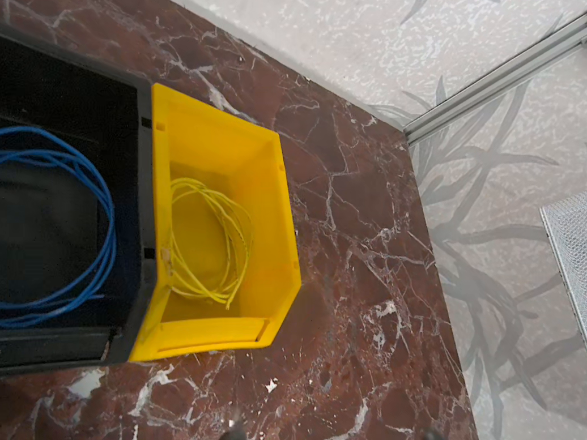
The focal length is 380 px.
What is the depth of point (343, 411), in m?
0.423
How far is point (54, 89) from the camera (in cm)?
25.5
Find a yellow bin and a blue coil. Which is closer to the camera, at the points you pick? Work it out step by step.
Yellow bin: at (281, 226), depth ≈ 33.8 cm
Blue coil: at (6, 226), depth ≈ 25.1 cm
Compare the depths: 25.1 < 33.8
Answer: blue coil
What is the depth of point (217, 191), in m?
0.383
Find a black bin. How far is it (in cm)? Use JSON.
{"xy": [142, 179], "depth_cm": 24.9}
